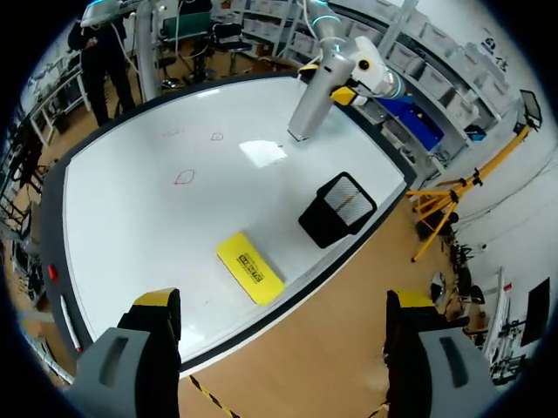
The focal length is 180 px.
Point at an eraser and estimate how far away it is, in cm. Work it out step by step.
Location: (249, 267)
Edge pixels: (236, 280), (263, 258)
Size in pixels = √((263 − 236)² + (280 − 258)²) = 35 px
Actual size ≈ 4.9 cm
Distance = focal length × actual size / size in pixels = 180 × 4.9 / 35 = 25.2 cm
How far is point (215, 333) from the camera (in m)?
0.217
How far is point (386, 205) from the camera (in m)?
0.405
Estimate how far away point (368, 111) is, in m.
1.625
